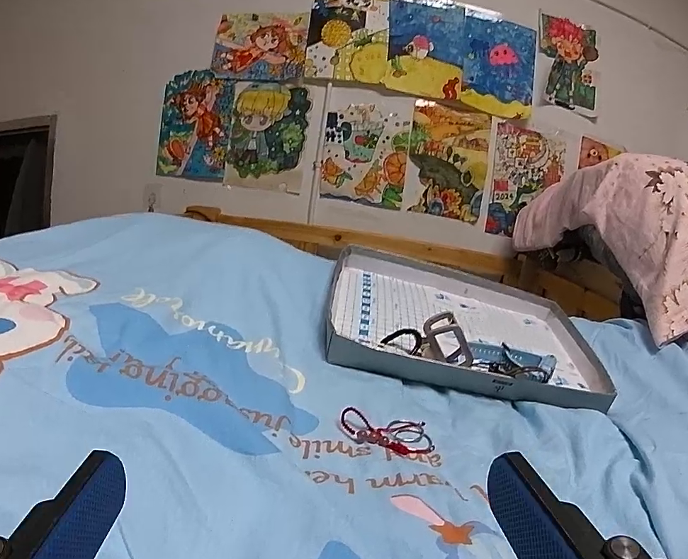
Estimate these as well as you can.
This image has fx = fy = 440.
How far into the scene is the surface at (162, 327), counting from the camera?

Somewhere near 33.7 cm.

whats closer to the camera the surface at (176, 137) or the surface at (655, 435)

Closer: the surface at (655, 435)

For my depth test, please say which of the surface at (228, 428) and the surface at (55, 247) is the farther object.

Farther: the surface at (55, 247)

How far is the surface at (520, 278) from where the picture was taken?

Roughly 129.3 cm.

